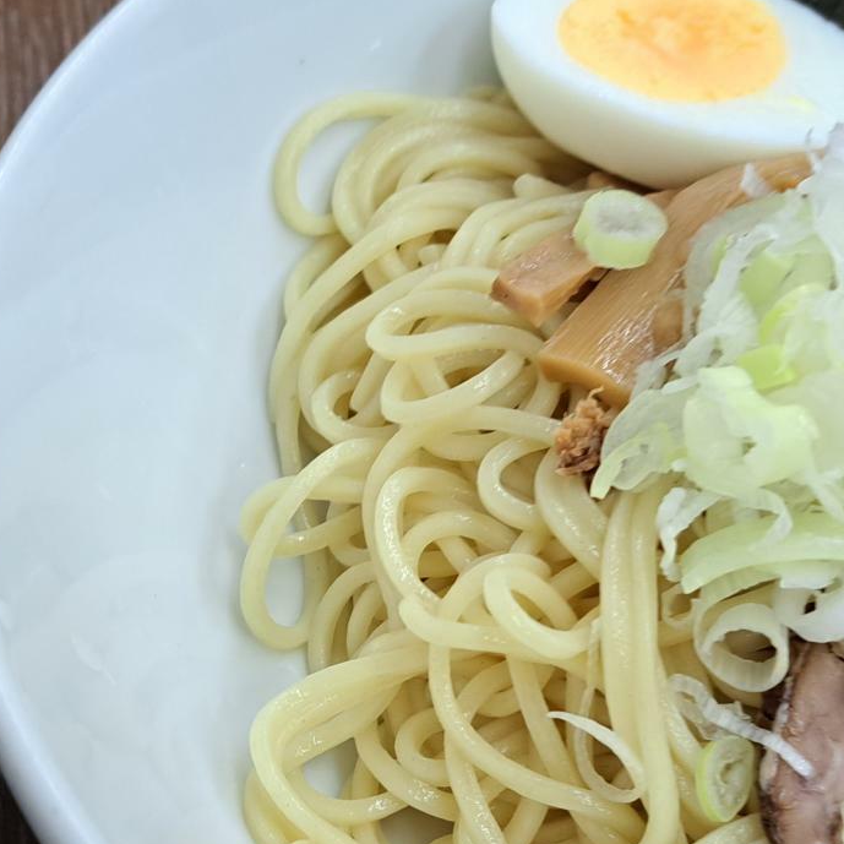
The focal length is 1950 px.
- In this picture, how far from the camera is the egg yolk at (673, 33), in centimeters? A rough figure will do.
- I'd estimate 26 centimeters.
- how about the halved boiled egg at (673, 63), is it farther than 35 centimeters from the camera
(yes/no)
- No
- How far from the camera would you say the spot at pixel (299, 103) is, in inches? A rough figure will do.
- 10 inches or so.
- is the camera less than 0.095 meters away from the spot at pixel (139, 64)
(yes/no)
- No
